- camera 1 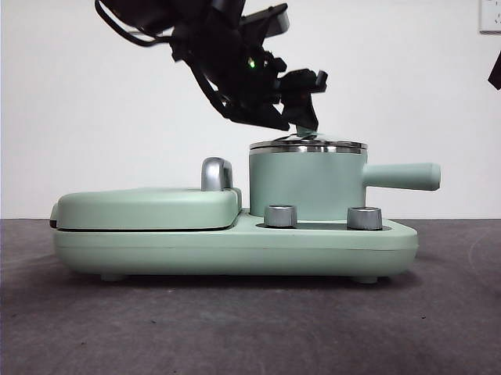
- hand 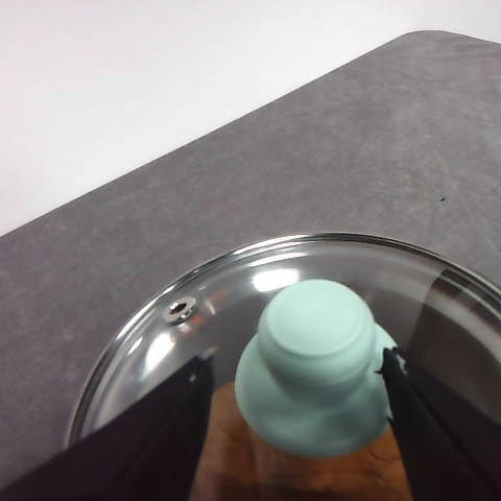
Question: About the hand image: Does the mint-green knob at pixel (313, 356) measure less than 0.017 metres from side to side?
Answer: No

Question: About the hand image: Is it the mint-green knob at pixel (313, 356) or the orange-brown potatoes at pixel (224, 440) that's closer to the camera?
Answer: mint-green knob

